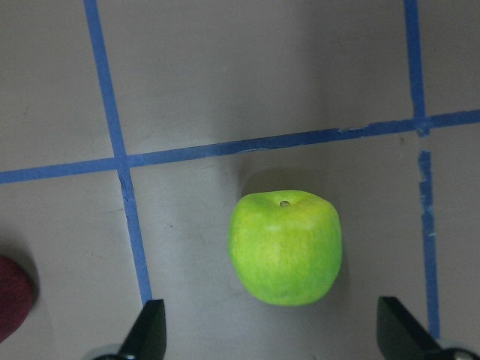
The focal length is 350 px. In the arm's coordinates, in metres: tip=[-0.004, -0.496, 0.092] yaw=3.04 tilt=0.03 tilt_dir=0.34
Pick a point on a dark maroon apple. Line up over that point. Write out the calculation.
Dark maroon apple: pixel (16, 285)
Going straight down, the gripper lands at: (265, 264)
Gap right in the image ≈ -0.201 m
Gap up in the image ≈ -0.038 m
Image right, in the arm's axes = (cos(yaw), sin(yaw)) = (cos(3.04), sin(3.04)) = (-0.995, 0.101)
Image up, in the arm's axes = (-sin(yaw), cos(yaw)) = (-0.101, -0.995)
Move = gap right · image right + gap up · image up = -0.201 · (-0.995, 0.101) + (-0.038) · (-0.101, -0.995) = (0.204, 0.018) m
Target = tip + move = (-0.004, -0.496) + (0.204, 0.018) = (0.200, -0.478) m
Distance to move = √(0.204² + 0.018²) = 0.205 m
Lined up to begin with (within 0.02 m)? 0.205 ≥ 0.02, so no
